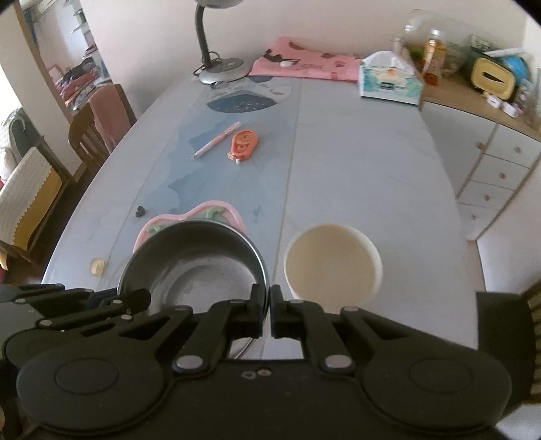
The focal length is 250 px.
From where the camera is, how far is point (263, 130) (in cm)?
51.8

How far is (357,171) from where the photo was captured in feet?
1.391

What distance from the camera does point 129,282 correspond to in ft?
0.554

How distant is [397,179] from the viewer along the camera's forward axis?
1.328ft

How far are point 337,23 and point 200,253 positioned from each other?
927mm

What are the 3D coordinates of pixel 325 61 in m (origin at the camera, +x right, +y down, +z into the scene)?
(0.203, -0.568, 0.690)

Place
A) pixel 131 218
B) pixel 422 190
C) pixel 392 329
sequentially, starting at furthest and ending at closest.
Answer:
pixel 131 218, pixel 422 190, pixel 392 329

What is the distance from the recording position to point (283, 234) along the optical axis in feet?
1.232

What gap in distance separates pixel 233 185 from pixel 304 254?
203 mm

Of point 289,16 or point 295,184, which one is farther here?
point 289,16

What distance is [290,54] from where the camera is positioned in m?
0.725

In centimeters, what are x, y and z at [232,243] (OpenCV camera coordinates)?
(-2.4, 0.9, 17.9)

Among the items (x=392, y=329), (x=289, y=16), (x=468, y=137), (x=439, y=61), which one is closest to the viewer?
(x=392, y=329)

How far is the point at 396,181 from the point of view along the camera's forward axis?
0.403 metres

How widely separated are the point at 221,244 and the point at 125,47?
1194 millimetres

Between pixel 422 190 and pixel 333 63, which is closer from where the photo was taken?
pixel 422 190

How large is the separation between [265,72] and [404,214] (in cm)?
60.4

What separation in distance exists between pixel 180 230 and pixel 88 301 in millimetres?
90

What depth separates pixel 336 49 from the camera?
2.403 feet

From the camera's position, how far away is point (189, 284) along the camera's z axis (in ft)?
0.630

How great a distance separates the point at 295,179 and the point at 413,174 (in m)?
0.230

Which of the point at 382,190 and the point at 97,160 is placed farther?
the point at 97,160

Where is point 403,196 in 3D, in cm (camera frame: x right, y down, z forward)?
(23.8, -5.9, 38.4)
